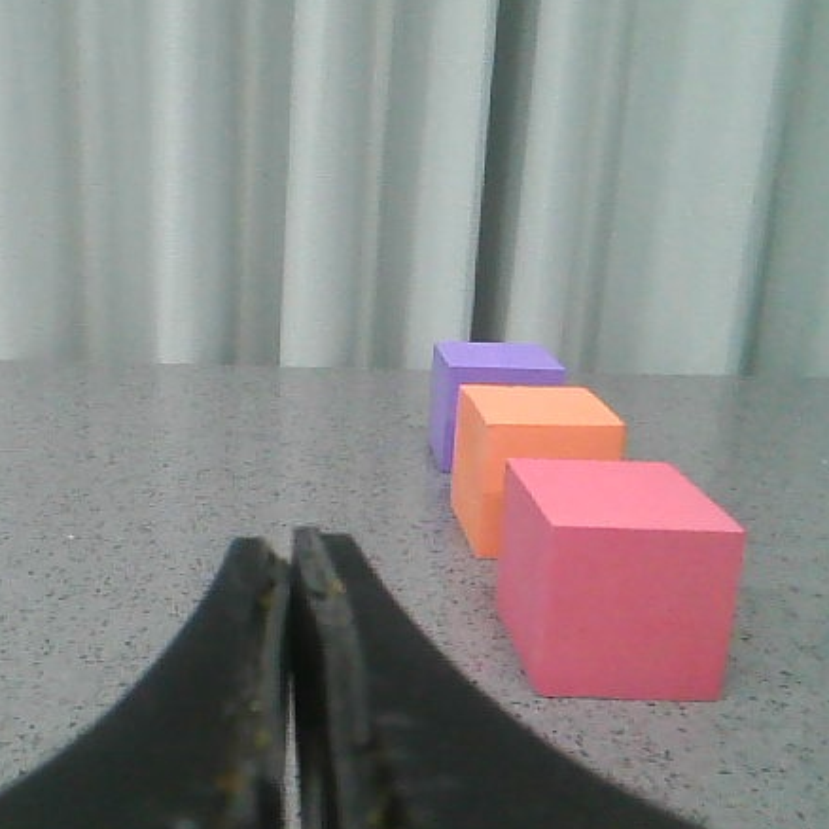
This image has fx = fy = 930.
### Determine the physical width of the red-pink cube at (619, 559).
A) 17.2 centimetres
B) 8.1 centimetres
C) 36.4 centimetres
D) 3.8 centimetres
B

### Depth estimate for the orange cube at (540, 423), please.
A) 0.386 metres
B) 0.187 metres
A

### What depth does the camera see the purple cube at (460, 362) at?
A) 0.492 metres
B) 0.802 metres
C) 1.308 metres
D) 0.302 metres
A

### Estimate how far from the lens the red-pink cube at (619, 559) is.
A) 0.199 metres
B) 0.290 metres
B

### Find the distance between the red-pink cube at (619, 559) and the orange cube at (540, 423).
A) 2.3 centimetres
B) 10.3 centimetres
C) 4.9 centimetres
B

